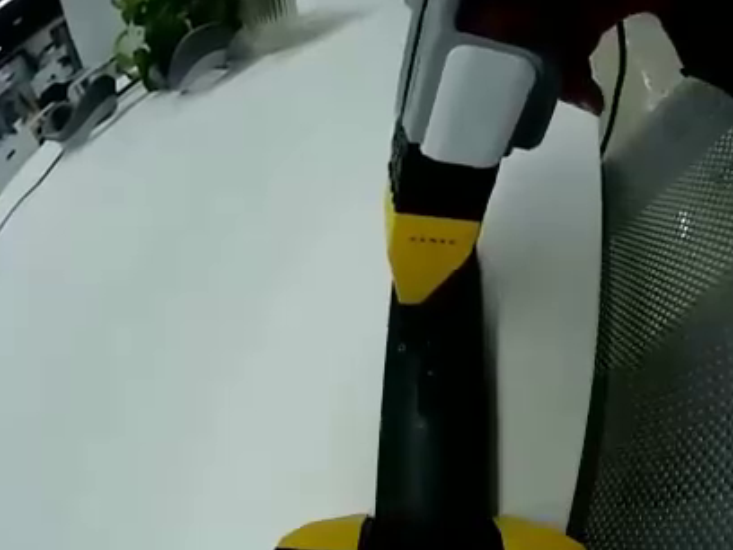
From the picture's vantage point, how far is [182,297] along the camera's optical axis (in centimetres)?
20.1

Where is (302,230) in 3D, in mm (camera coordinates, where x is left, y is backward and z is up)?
(36, -213, 25)

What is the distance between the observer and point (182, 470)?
5.48 inches

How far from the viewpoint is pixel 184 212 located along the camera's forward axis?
0.830 ft

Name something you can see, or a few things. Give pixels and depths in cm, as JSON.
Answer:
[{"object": "white table", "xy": [166, 337], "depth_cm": 18.6}, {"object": "black remote", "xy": [428, 425], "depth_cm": 12.0}]

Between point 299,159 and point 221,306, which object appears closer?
point 221,306

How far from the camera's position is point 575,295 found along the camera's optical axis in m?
0.154

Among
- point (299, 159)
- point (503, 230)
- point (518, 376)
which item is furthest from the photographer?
point (299, 159)

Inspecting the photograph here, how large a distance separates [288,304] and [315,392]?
1.92 inches

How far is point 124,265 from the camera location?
234 mm

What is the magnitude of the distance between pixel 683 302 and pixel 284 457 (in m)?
0.177

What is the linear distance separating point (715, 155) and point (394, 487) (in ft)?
0.686

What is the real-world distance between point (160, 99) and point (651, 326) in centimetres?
62.3

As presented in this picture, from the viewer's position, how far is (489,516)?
105mm

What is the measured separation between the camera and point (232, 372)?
0.540 ft

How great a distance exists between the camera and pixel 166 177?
0.296 meters

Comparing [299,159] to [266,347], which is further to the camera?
[299,159]

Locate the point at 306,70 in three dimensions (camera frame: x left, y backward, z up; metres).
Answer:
(0.077, -0.388, 0.233)
